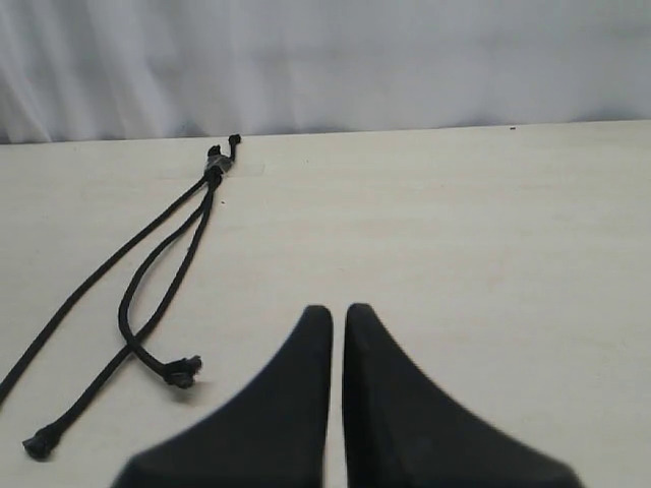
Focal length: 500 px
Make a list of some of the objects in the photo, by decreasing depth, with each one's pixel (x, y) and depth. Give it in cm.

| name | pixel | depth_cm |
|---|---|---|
| black rope | [181, 373] | 34.3 |
| black rope | [40, 446] | 32.0 |

